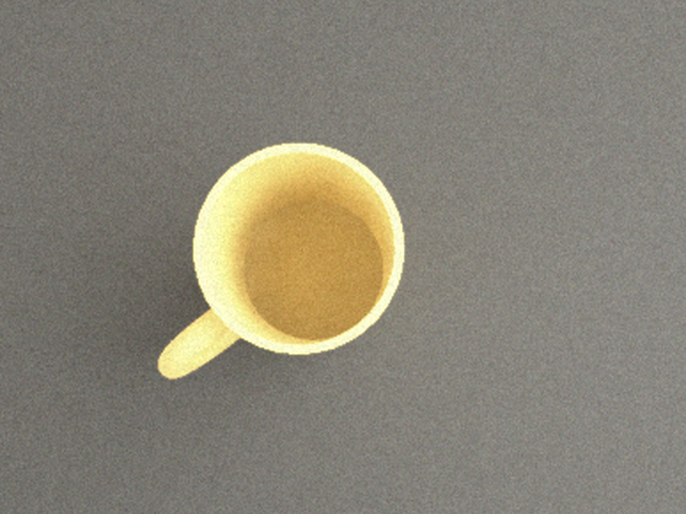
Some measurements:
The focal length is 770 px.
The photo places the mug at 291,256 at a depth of thirty-six centimetres.
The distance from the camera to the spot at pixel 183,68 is thirty-seven centimetres.
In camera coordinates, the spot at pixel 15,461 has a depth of thirty-six centimetres.
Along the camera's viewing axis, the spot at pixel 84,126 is thirty-seven centimetres out.
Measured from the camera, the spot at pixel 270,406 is thirty-six centimetres away.
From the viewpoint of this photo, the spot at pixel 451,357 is thirty-six centimetres away.
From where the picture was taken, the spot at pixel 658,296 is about thirty-six centimetres away.
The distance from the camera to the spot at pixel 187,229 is thirty-six centimetres.
